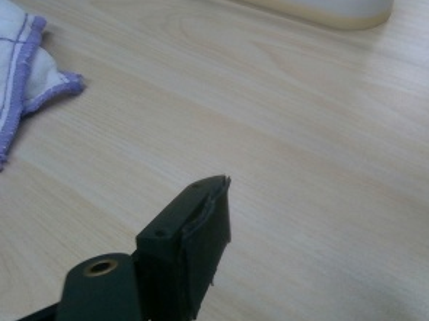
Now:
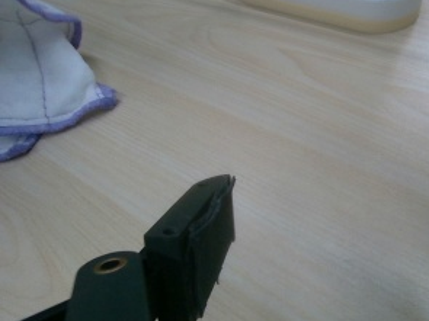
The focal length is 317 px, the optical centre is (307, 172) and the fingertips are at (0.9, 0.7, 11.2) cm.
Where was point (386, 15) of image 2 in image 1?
[359, 12]
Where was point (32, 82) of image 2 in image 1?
out of view
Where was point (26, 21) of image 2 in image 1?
out of view
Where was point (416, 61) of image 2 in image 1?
[387, 59]
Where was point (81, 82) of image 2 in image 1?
[40, 68]
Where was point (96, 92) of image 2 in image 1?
[60, 76]
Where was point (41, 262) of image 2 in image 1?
[0, 262]
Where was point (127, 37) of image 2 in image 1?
[93, 23]
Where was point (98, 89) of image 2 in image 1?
[61, 74]
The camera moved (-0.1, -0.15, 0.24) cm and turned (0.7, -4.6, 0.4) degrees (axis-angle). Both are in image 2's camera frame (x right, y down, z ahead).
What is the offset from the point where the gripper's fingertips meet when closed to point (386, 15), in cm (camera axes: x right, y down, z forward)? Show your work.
Same point in image 1: (359, 12)
Lens distortion: small
Corrected for the turn = (359, 12) rotated by (-0.7, 4.6, -0.4) degrees = (384, 14)
Disparity in x = 384 − 386 = -2 px, too small to triangulate
Depth ≈ 21.8 cm
Right of the camera = (x − centre x) × depth ÷ focal length = (386 − 307) × 21.8 ÷ 317 = 5.4 cm
Down from the camera = (y − centre y) × depth ÷ focal length = (15 − 172) × 21.8 ÷ 317 = -10.8 cm
From the fingertips = (right, down, depth) − fingertips = (5.4, -10.8, 21.8) − (0.9, 0.7, 11.2) = (4.5, -11.5, 10.6) cm
Would the fingertips close on that exact spot? no
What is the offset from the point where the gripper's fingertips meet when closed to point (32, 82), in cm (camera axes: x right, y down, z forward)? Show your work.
Same point in image 1: out of view, so can't triangulate
Depth ≈ 21.0 cm
Right of the camera ≈ -18.4 cm
Down from the camera ≈ -6.1 cm
From the fingertips = (right, down, depth) − fingertips = (-18.4, -6.1, 21.0) − (0.9, 0.7, 11.2) = (-19.3, -6.8, 9.8) cm
Would the fingertips close on that exact spot? no
